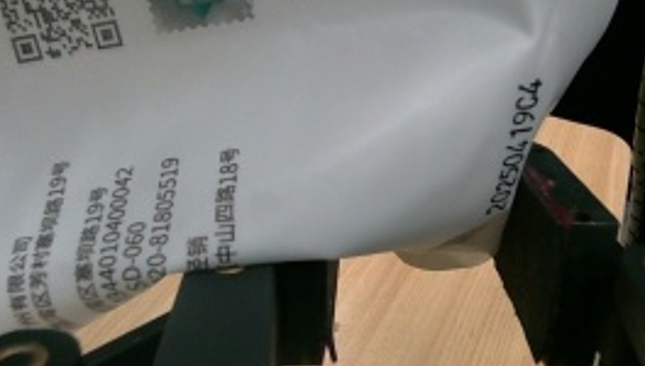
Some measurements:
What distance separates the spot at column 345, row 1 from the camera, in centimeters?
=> 7.1 cm.
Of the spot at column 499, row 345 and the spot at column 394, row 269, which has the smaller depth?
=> The spot at column 499, row 345.
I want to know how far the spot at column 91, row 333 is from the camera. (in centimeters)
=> 23.2 cm.
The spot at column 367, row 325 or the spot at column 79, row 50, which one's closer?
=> The spot at column 79, row 50.
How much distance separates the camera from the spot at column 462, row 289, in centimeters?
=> 24.6 cm.
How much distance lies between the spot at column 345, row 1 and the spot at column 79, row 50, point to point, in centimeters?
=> 3.9 cm.
